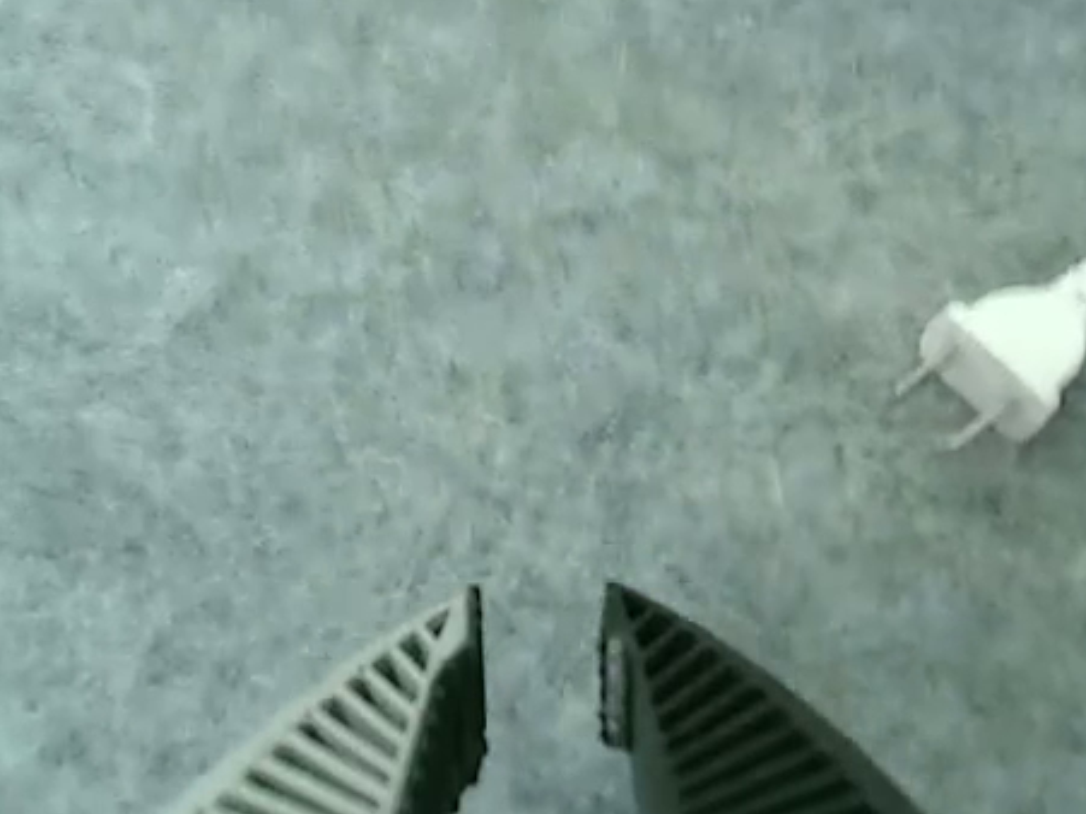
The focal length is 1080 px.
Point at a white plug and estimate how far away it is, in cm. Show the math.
Pixel: (1012, 345)
Edge pixels: (988, 294), (1073, 379)
Size in pixels = √((1073 - 988)² + (379 - 294)²) = 120 px
Actual size ≈ 1.9 cm
Depth = focal length · actual size / size in pixels = 1080 · 1.9 / 120 = 17.1 cm
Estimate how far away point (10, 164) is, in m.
0.203
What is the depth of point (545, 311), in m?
0.192
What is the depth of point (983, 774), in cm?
16.3
